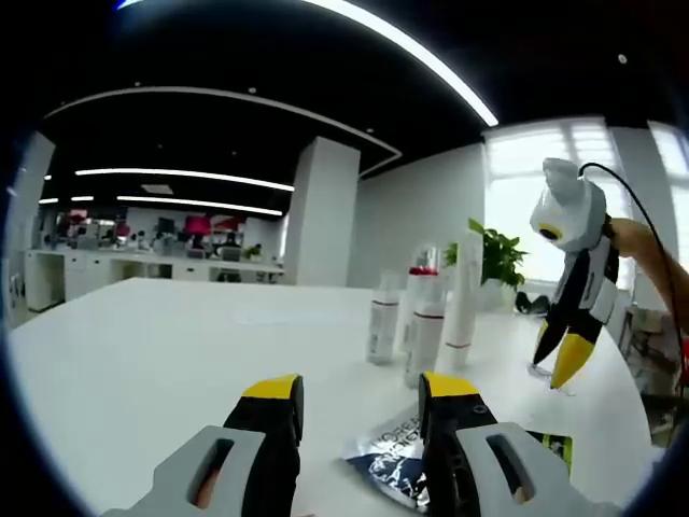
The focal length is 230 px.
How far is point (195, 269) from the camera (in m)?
1.87
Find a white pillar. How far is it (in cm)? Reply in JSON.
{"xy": [324, 198], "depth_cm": 281.0}
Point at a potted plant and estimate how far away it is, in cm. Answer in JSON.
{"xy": [501, 279], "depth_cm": 79.3}
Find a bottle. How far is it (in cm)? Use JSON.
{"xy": [385, 296], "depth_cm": 28.4}
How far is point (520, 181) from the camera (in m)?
1.77
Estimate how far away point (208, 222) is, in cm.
411.9
